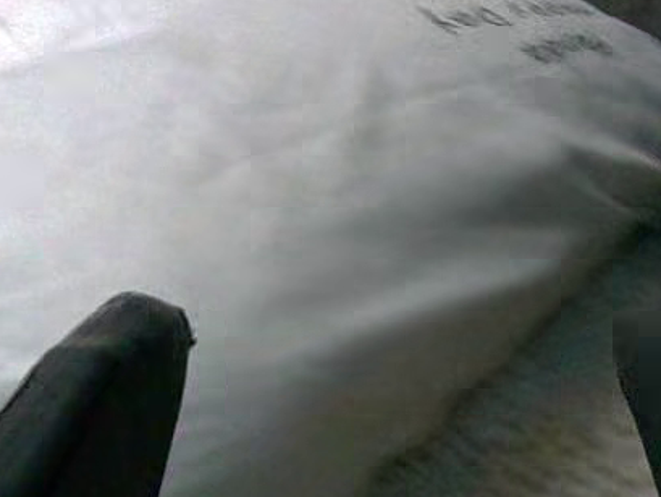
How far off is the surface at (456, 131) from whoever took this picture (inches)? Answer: 12.1in
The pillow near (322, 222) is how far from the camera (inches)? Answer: 9.7in
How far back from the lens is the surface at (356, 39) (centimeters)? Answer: 33.8cm
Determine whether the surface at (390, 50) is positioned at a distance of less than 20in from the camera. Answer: yep
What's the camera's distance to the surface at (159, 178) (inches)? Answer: 9.6in
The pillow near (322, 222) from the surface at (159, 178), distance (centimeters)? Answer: 6.1cm
